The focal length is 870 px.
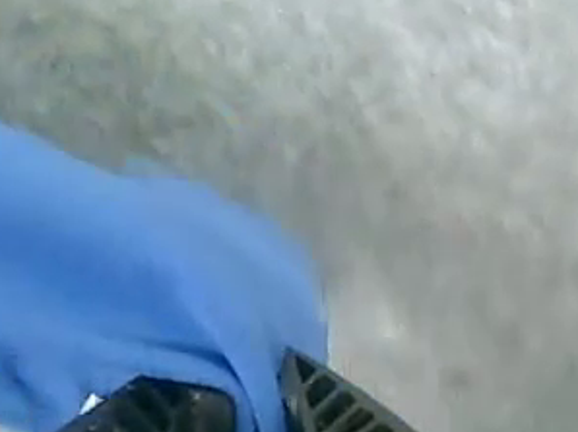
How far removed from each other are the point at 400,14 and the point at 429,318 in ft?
0.38

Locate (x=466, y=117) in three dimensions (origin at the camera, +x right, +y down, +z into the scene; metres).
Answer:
(0.069, -0.038, 0.338)

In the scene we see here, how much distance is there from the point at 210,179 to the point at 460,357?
0.12m

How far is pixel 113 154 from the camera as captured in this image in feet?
1.01

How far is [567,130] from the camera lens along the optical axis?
1.140 feet

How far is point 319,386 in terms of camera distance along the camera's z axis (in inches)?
4.90

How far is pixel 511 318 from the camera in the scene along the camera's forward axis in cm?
33.6

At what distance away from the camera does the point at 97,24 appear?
309 mm

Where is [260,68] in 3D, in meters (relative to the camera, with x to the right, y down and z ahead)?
(-0.010, -0.054, 0.321)

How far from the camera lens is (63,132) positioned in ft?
0.99

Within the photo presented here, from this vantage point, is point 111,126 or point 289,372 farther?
point 111,126

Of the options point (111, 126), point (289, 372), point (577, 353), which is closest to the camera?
point (289, 372)

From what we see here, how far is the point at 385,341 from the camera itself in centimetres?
32.4

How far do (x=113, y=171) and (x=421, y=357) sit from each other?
0.434 ft

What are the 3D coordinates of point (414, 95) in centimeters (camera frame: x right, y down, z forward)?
(4.8, -4.6, 33.4)

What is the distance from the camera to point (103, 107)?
1.007 ft

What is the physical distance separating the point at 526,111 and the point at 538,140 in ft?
0.04

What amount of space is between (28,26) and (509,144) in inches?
7.23

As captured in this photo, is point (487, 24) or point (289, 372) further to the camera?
point (487, 24)

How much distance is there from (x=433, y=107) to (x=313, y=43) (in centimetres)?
5.2

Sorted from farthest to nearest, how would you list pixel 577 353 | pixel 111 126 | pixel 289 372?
pixel 577 353, pixel 111 126, pixel 289 372

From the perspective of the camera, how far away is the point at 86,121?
30.5cm

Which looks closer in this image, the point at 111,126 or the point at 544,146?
the point at 111,126
